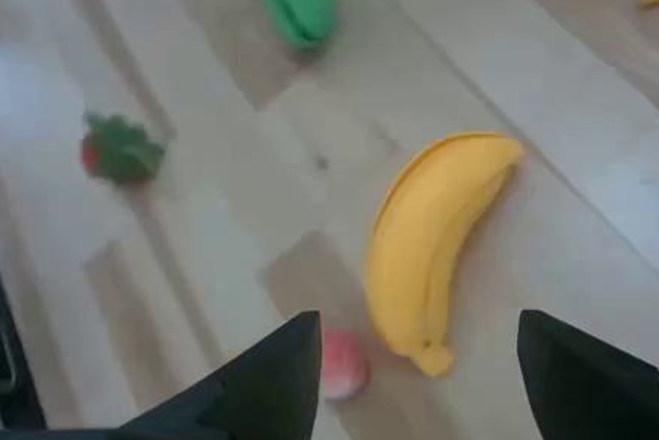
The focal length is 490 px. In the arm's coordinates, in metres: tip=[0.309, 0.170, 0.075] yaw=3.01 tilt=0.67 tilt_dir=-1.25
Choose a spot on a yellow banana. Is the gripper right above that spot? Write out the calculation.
Yellow banana: pixel (434, 242)
Where the gripper would land: (478, 344)
Offset right in the image ≈ -0.011 m
Offset up in the image ≈ 0.036 m
Image right, in the arm's axes = (cos(yaw), sin(yaw)) = (cos(3.01), sin(3.01)) = (-0.991, 0.131)
Image up, in the arm's axes = (-sin(yaw), cos(yaw)) = (-0.131, -0.991)
Move = offset right · image right + offset up · image up = -0.011 · (-0.991, 0.131) + 0.036 · (-0.131, -0.991) = (0.006, -0.037) m
Target = tip + move = (0.309, 0.170) + (0.006, -0.037) = (0.315, 0.133) m
Distance to move = √(0.006² + (-0.037)²) = 0.037 m
Lined up (within 0.02 m)? 0.037 ≥ 0.02, so no
